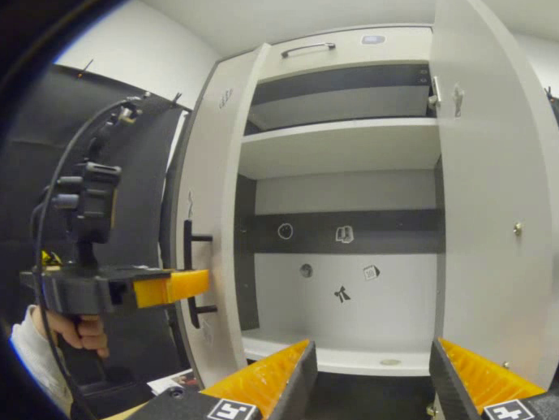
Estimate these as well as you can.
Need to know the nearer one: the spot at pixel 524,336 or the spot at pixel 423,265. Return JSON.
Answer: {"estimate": "spot at pixel 524,336"}
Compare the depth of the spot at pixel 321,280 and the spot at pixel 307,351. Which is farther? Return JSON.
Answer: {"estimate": "spot at pixel 321,280"}
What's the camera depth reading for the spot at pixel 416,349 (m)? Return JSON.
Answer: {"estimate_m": 0.413}
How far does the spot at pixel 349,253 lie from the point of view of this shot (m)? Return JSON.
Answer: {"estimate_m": 0.642}
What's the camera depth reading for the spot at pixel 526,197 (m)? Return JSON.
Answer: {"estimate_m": 0.085}
